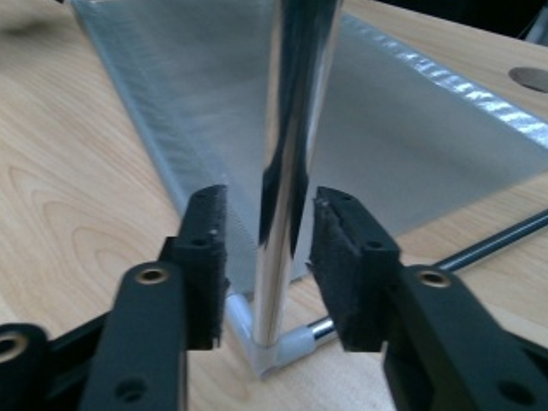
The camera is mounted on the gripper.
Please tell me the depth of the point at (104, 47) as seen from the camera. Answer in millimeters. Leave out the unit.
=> 344
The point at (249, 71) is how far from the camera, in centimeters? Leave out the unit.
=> 32.9
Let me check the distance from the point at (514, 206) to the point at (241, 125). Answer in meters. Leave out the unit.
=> 0.181
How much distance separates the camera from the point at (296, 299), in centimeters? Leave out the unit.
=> 17.9
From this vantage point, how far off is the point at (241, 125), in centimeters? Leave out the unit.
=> 27.2
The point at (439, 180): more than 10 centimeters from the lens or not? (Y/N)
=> Y
